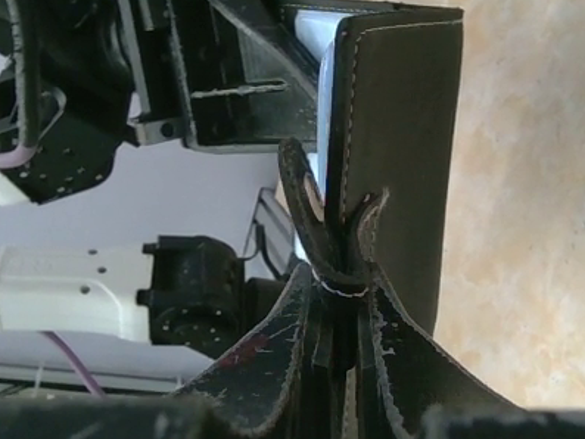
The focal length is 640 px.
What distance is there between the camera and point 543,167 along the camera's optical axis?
321 millimetres

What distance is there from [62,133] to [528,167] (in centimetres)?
24.9

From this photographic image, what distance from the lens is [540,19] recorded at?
13.49 inches

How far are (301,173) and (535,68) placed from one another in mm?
251

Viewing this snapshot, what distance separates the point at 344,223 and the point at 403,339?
4.7 centimetres

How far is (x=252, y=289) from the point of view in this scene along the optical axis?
1.791 feet

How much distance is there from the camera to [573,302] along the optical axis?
0.933ft

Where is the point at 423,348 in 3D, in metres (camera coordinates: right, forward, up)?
(0.019, 0.091, -0.019)

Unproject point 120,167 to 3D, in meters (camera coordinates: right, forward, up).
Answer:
(-0.207, 0.800, 0.065)

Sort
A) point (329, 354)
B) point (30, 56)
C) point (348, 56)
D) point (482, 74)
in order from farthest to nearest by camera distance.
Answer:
point (482, 74) > point (30, 56) > point (348, 56) > point (329, 354)

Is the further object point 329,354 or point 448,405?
point 329,354

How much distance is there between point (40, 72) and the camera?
32.9 cm

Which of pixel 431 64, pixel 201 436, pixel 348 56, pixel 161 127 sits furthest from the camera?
pixel 161 127

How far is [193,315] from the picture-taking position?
499 millimetres

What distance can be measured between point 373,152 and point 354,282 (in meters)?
0.04

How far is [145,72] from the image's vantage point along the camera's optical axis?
261 millimetres

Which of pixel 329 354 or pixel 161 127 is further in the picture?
pixel 161 127

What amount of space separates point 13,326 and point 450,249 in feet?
1.08

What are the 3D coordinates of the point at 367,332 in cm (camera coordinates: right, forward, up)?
(1.2, 9.9, -1.7)

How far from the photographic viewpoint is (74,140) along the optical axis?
0.35 metres

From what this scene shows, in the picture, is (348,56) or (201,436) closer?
(201,436)

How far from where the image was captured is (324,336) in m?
0.10

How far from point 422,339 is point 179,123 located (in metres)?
0.19
